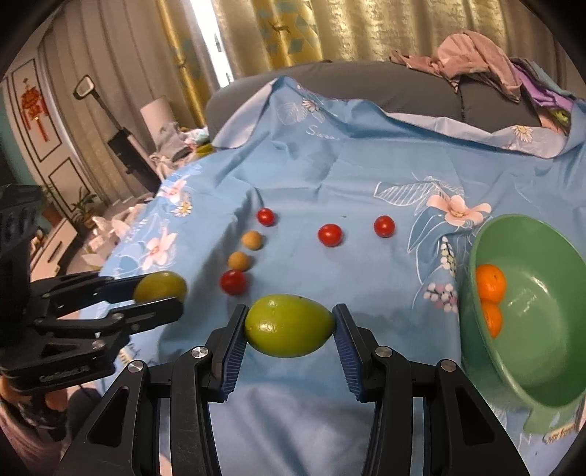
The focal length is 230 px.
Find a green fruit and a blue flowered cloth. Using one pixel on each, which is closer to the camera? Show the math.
Green fruit: pixel (281, 324), depth ≈ 9.6 cm
Blue flowered cloth: pixel (320, 161), depth ≈ 38.7 cm
Comparison: 9.6 < 38.7
Closer to the camera: green fruit
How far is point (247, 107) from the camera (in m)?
0.532
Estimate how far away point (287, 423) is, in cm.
13.9
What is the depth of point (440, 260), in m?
0.194
